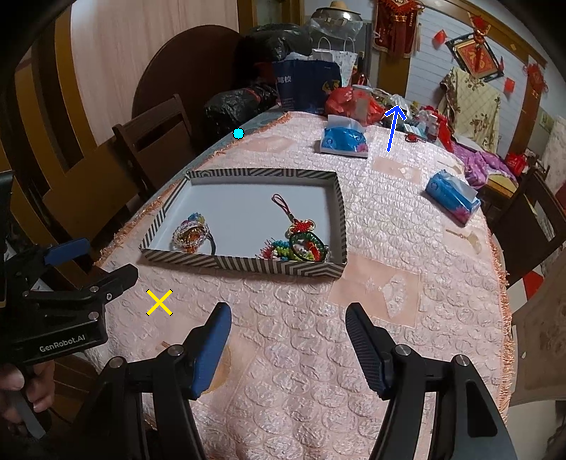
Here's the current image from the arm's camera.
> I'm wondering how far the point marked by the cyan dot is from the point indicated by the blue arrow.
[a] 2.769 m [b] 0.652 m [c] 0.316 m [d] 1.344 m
[b] 0.652 m
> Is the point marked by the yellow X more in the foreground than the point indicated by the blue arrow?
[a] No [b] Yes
[b] Yes
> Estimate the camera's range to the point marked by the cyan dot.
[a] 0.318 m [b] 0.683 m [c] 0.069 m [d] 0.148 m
[b] 0.683 m
